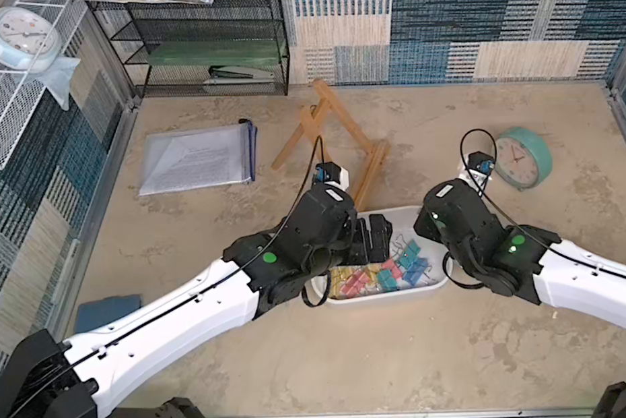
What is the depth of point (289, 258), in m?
0.611
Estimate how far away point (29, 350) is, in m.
0.426
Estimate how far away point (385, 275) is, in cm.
90.2
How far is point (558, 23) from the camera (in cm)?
113.9
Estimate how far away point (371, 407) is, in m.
0.799
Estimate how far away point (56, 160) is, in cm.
96.7
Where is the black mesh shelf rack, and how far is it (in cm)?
(166, 47), 111.6 cm
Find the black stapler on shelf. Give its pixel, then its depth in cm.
(220, 72), 112.9 cm
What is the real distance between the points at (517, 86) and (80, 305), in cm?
102.9
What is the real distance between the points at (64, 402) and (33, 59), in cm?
52.5
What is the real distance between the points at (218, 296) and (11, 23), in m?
0.553
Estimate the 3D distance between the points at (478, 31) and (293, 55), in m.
0.425
